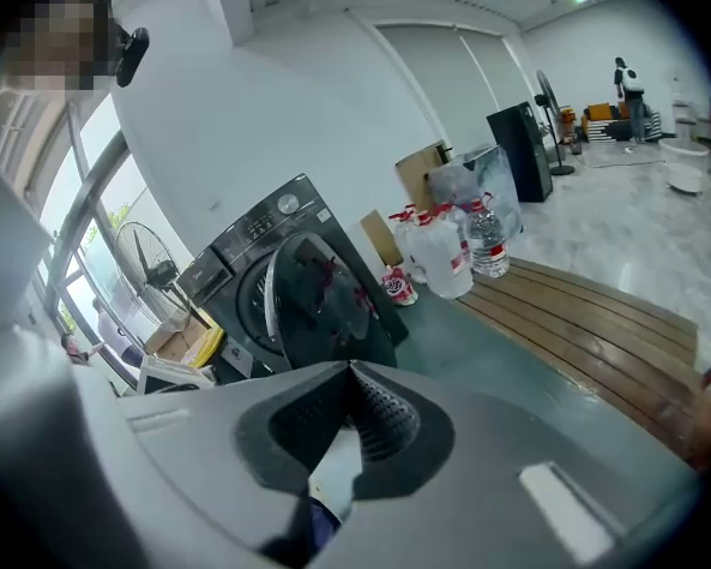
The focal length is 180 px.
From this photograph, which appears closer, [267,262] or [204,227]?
[267,262]

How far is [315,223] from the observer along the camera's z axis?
577 millimetres

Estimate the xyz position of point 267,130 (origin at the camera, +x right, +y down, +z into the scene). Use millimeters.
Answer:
(-629, -1100, 965)

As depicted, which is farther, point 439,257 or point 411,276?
point 411,276

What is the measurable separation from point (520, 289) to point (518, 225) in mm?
872

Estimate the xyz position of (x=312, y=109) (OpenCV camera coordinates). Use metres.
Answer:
(-0.320, -1.298, 0.993)

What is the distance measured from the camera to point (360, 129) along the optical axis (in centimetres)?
113.9

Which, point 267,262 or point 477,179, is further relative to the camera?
point 477,179

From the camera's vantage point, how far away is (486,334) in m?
0.669

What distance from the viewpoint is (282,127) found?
98.9 cm

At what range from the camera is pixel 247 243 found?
1.724ft

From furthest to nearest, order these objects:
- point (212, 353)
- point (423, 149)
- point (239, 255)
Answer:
point (423, 149), point (212, 353), point (239, 255)

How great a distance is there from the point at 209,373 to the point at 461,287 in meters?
1.123

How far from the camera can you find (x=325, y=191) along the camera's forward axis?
48.86 inches

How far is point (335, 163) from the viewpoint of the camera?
3.903 feet

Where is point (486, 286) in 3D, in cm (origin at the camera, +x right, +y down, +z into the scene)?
(78.0, 1.9, 95.1)

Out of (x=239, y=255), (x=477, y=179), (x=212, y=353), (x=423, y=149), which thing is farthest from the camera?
(x=423, y=149)

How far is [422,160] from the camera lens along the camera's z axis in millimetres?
1324

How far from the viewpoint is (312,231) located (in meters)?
0.579

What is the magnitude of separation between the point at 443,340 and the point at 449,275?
0.367 meters

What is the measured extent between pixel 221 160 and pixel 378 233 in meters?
1.327

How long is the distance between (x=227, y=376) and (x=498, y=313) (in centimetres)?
141.1

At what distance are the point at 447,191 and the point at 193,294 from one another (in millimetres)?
1695
